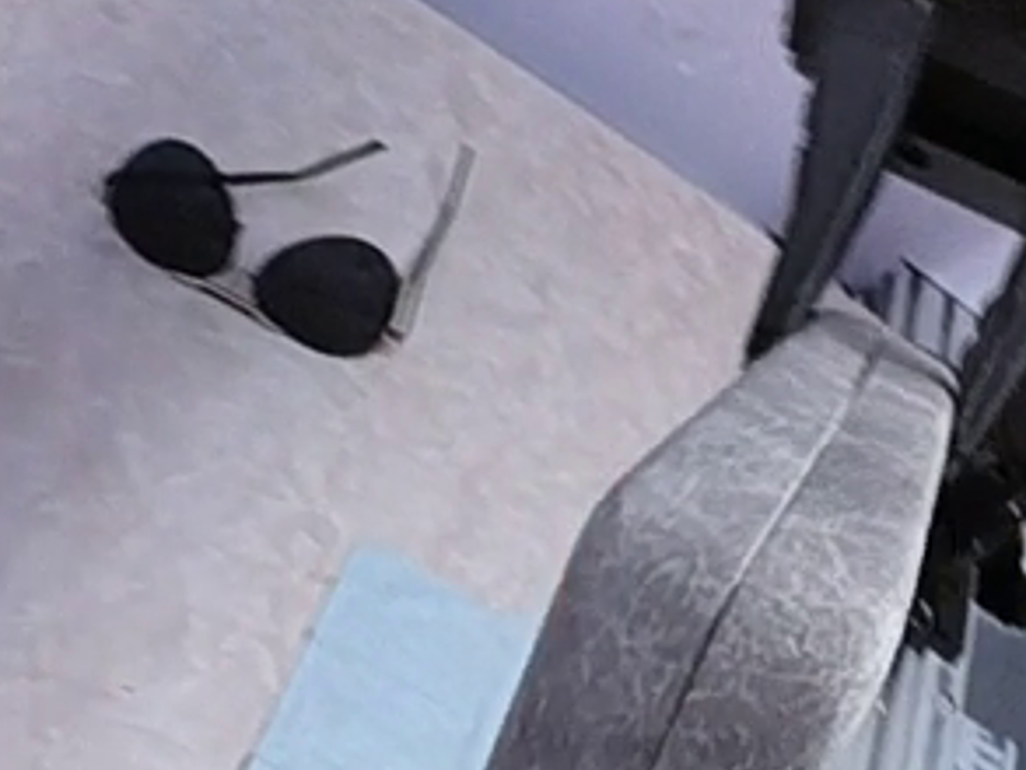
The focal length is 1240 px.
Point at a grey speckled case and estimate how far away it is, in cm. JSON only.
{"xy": [726, 621], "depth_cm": 11.6}
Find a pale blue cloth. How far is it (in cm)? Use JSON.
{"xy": [365, 768], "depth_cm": 42.0}
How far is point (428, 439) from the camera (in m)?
0.53
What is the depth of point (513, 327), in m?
0.60
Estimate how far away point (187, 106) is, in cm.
59.4
